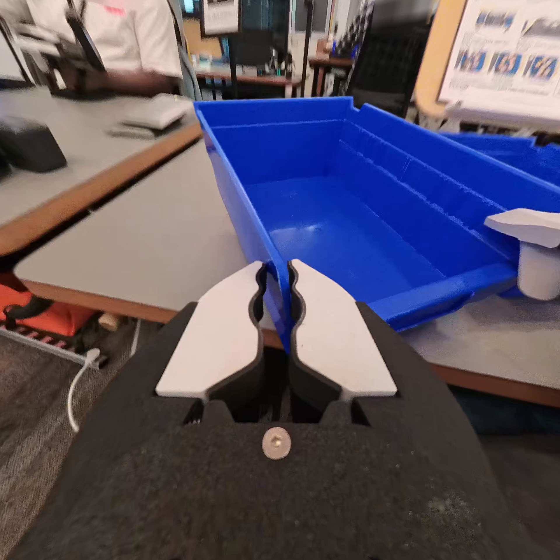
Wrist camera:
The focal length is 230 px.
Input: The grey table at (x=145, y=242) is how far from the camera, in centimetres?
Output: 30.6
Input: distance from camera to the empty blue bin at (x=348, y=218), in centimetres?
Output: 29.9
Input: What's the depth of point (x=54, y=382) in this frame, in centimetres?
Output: 85.5
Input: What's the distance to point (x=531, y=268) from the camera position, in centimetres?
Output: 16.9
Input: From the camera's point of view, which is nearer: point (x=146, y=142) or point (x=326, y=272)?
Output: point (x=326, y=272)
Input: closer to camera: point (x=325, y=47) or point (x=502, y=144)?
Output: point (x=502, y=144)
